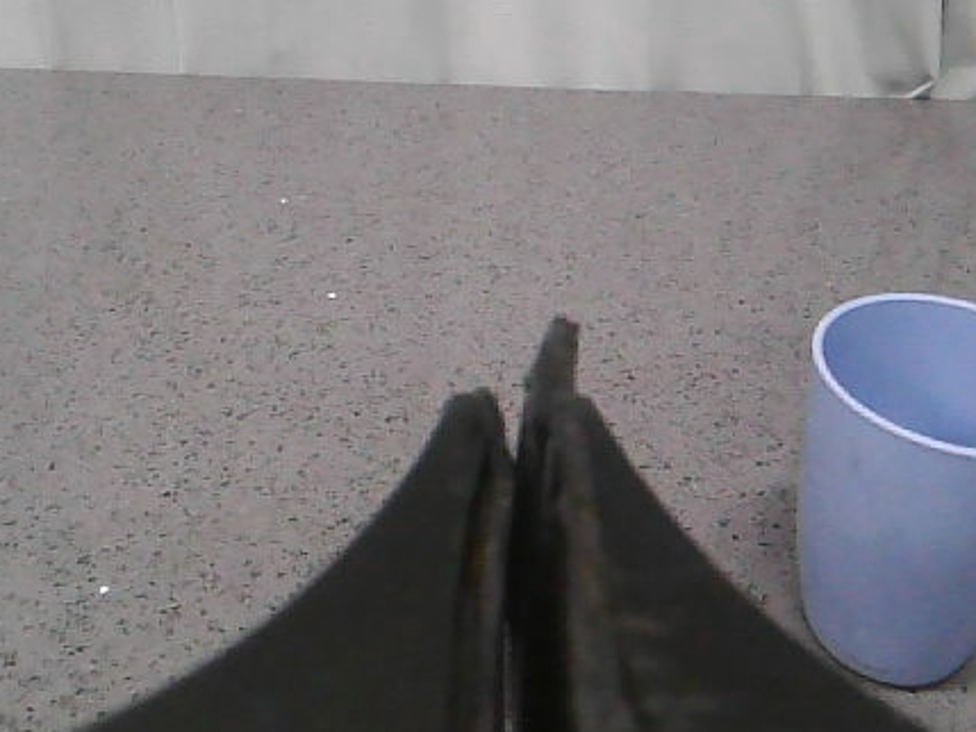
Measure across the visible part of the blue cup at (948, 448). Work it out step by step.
True span: about 12.1 cm
Edge pixels: (928, 685), (962, 300)
Span in pixels = sqrt((962 - 928)^2 + (685 - 300)^2) = 386 px
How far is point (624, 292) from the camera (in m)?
0.55
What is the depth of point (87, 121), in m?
0.71
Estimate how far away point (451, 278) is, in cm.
56.0
